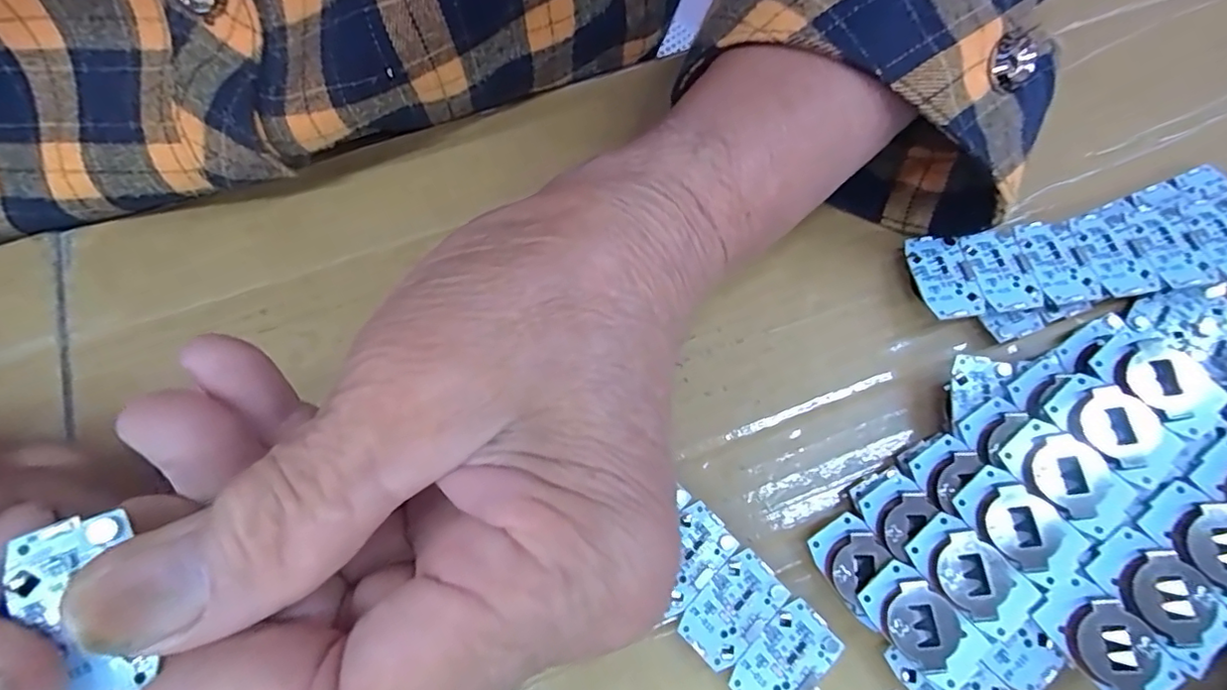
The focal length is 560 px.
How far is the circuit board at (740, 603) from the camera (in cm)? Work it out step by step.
Opposite edges: (768, 566), (696, 652)
Actual span ≈ 3.0 cm
Span in pixels = √((768 − 696)² + (652 − 566)²) = 112 px
Depth = focal length × actual span / span in pixels = 560 × 3.0 / 112 = 15.0 cm
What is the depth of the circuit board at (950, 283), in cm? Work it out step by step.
Opposite edges: (922, 237), (962, 318)
Actual span ≈ 2.9 cm
Span in pixels = √((962 − 922)² + (318 − 237)²) = 90 px
Depth = focal length × actual span / span in pixels = 560 × 2.9 / 90 = 18.0 cm
